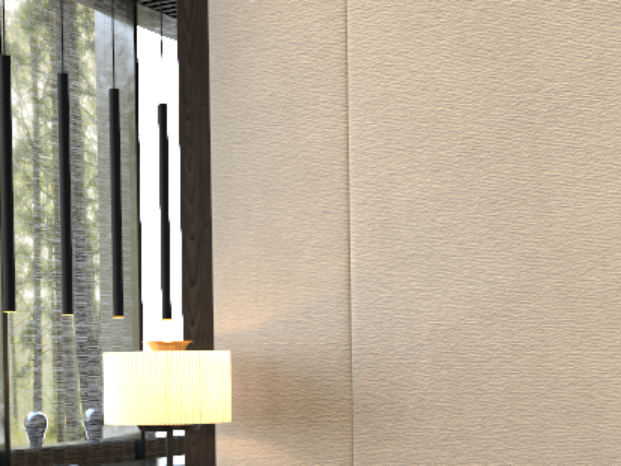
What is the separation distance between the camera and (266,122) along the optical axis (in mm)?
4157

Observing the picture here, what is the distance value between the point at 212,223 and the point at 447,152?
803 mm

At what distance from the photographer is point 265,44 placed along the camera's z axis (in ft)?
13.7

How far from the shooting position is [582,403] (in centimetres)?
363

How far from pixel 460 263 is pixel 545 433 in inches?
21.3

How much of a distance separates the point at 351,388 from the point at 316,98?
0.88m

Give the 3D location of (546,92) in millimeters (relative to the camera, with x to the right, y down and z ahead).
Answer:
(647, -379, 3758)

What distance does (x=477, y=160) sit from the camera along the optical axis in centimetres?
383

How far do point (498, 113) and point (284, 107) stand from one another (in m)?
0.68

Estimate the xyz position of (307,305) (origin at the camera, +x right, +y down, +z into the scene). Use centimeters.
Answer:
(-1, 22, 404)

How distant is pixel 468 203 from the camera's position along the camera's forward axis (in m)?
3.83

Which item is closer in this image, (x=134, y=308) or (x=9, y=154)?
(x=9, y=154)

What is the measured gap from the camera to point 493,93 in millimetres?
3828

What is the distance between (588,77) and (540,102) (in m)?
0.14

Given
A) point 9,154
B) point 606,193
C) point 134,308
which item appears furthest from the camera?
point 134,308

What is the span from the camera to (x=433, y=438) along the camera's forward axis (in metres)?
3.81

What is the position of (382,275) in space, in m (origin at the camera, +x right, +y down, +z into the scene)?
(0.21, 0.13, 3.94)

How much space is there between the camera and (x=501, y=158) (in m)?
3.80

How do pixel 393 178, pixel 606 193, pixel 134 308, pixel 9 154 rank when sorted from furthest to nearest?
pixel 134 308 > pixel 9 154 > pixel 393 178 > pixel 606 193

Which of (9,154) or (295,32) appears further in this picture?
(9,154)

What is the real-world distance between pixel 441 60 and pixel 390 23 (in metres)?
0.20

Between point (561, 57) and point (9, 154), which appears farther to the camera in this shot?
point (9, 154)

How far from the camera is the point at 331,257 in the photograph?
4.02 m
